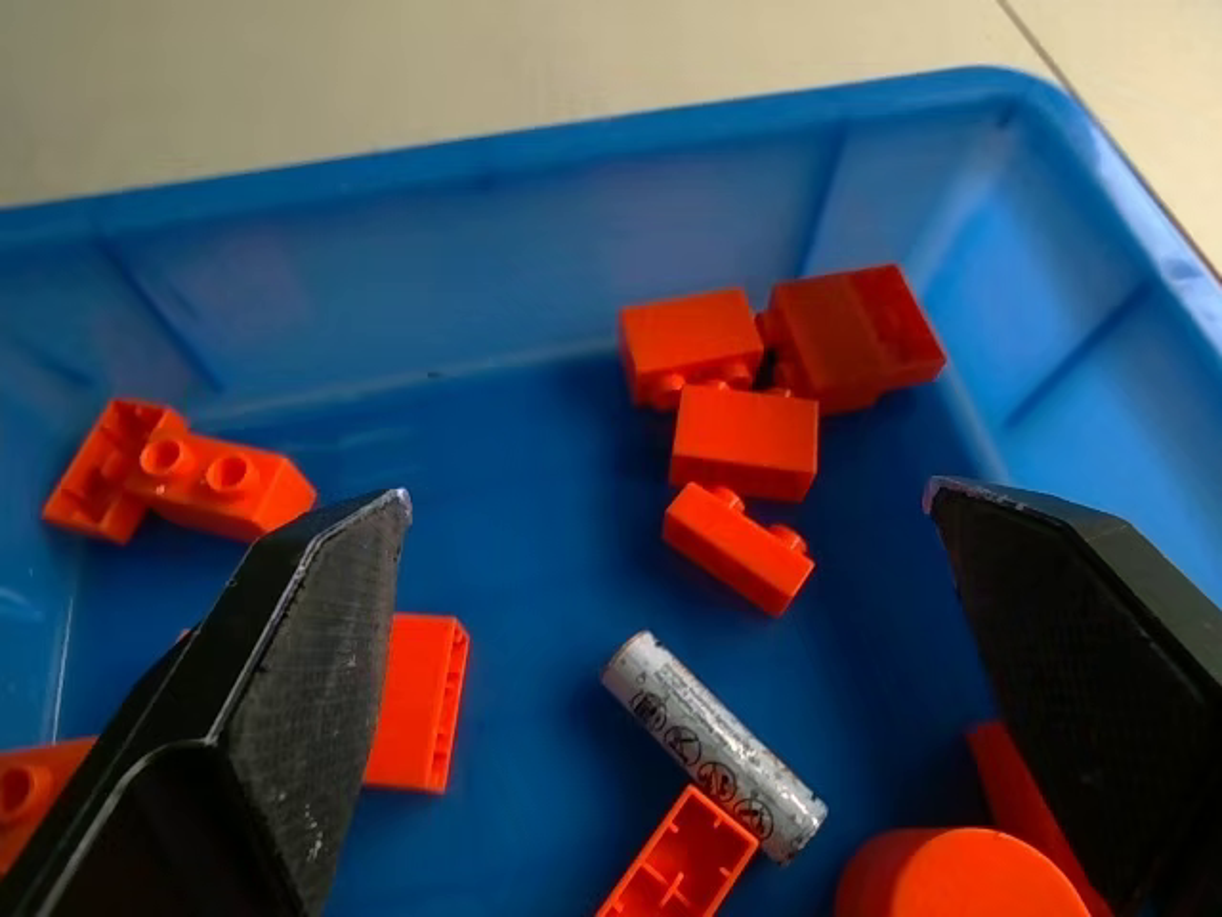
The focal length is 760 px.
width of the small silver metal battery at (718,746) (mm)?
14
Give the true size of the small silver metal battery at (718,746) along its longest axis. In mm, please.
47
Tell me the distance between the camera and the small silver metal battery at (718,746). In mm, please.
140
